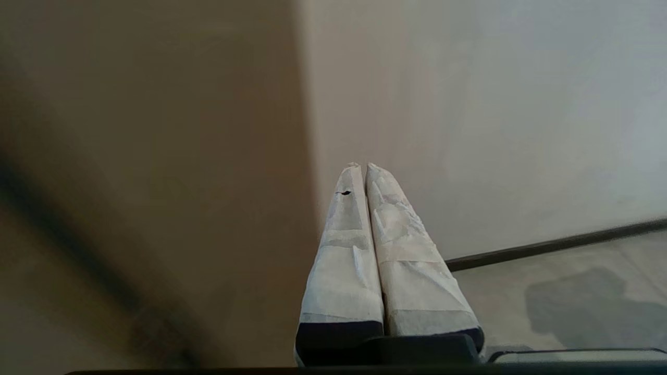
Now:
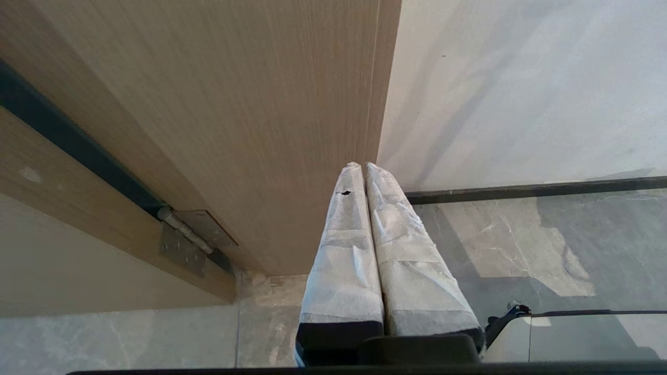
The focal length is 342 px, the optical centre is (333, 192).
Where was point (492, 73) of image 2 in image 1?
[430, 153]
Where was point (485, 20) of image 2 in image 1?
[415, 114]
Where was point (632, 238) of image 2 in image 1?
[594, 296]
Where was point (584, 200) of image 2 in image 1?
[544, 264]
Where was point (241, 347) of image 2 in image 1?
out of view
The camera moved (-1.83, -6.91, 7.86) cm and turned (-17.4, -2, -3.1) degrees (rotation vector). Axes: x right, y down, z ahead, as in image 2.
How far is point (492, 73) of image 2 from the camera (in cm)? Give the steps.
Match in image 1: (430, 153)
Lens distortion: small
Corrected for the turn = (430, 153) rotated by (17.4, 2, 3.1) degrees = (457, 46)
Disparity in x = 457 - 492 = -35 px
Pixels from centre = 457 - 333 = 124 px
Depth = (focal length * move right - pixels from centre * move ahead) / disparity = (342 * (-1.83) - 124 * 7.86) / (-35) = (-625.86 - 974.64) / (-35) = -1600.5 / (-35) = 45.7 cm
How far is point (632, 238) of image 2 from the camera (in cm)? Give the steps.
Match in image 1: (594, 296)
Lens distortion: small
Corrected for the turn = (594, 296) rotated by (17.4, 2, 3.1) degrees = (596, 204)
Disparity in x = 596 - 632 = -36 px
Pixels from centre = 596 - 333 = 263 px
Depth = (focal length * move right - pixels from centre * move ahead) / disparity = (342 * (-1.83) - 263 * 7.86) / (-36) = (-625.86 - 2067.18) / (-36) = -2693.04 / (-36) = 74.8 cm
